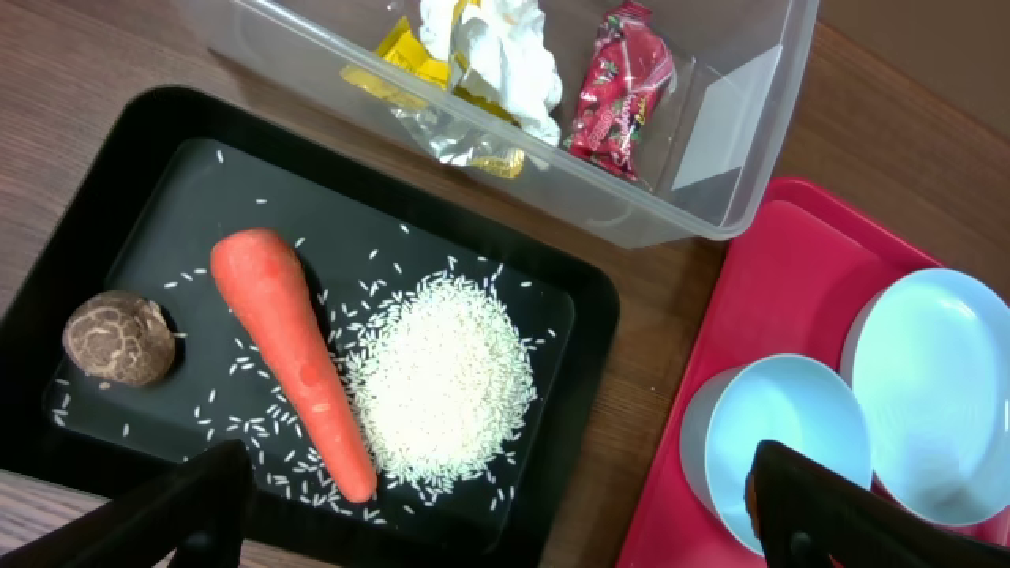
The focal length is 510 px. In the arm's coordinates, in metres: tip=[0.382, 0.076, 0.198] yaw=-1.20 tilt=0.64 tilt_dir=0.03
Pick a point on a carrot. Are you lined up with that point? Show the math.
Carrot: at (254, 261)
Where the gripper would land if lowered vertically: (415, 392)
Error right in the image ≈ -0.081 m
Error up in the image ≈ 0.065 m
Image right, in the arm's axes = (cos(yaw), sin(yaw)) = (cos(-1.20), sin(-1.20)) = (0.362, -0.932)
Image up, in the arm's axes = (-sin(yaw), cos(yaw)) = (0.932, 0.362)
Move = error right × image right + error up × image up = -0.081 × (0.362, -0.932) + 0.065 × (0.932, 0.362) = (0.031, 0.099) m
New position = tip + move = (0.382, 0.076) + (0.031, 0.099) = (0.413, 0.175) m
Distance to move = √(0.031² + 0.099²) = 0.104 m
Lined up (within 0.02 m)? 0.104 ≥ 0.02, so no
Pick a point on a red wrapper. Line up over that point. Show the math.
Red wrapper: at (628, 73)
Where the gripper would land if lowered vertically: (415, 392)
Error right in the image ≈ 0.122 m
Error up in the image ≈ 0.198 m
Image right, in the arm's axes = (cos(yaw), sin(yaw)) = (cos(-1.20), sin(-1.20)) = (0.362, -0.932)
Image up, in the arm's axes = (-sin(yaw), cos(yaw)) = (0.932, 0.362)
Move = error right × image right + error up × image up = 0.122 × (0.362, -0.932) + 0.198 × (0.932, 0.362) = (0.229, -0.042) m
New position = tip + move = (0.382, 0.076) + (0.229, -0.042) = (0.611, 0.034) m
Distance to move = √(0.229² + (-0.042)²) = 0.233 m
Already lined up (within 0.02 m)? 0.233 ≥ 0.02, so no
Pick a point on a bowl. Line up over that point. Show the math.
Bowl: at (780, 399)
Where the gripper would land if lowered vertically: (415, 392)
Error right in the image ≈ 0.244 m
Error up in the image ≈ -0.006 m
Image right, in the arm's axes = (cos(yaw), sin(yaw)) = (cos(-1.20), sin(-1.20)) = (0.362, -0.932)
Image up, in the arm's axes = (-sin(yaw), cos(yaw)) = (0.932, 0.362)
Move = error right × image right + error up × image up = 0.244 × (0.362, -0.932) + (-0.006) × (0.932, 0.362) = (0.083, -0.230) m
New position = tip + move = (0.382, 0.076) + (0.083, -0.230) = (0.465, -0.154) m
Distance to move = √(0.083² + (-0.230)²) = 0.245 m
Already lined up (within 0.02 m)? 0.245 ≥ 0.02, so no
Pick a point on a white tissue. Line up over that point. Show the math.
White tissue: at (513, 78)
Where the gripper would land if lowered vertically: (415, 392)
Error right in the image ≈ 0.045 m
Error up in the image ≈ 0.177 m
Image right, in the arm's axes = (cos(yaw), sin(yaw)) = (cos(-1.20), sin(-1.20)) = (0.362, -0.932)
Image up, in the arm's axes = (-sin(yaw), cos(yaw)) = (0.932, 0.362)
Move = error right × image right + error up × image up = 0.045 × (0.362, -0.932) + 0.177 × (0.932, 0.362) = (0.181, 0.022) m
New position = tip + move = (0.382, 0.076) + (0.181, 0.022) = (0.563, 0.098) m
Distance to move = √(0.181² + 0.022²) = 0.182 m
Already lined up (within 0.02 m)? 0.182 ≥ 0.02, so no
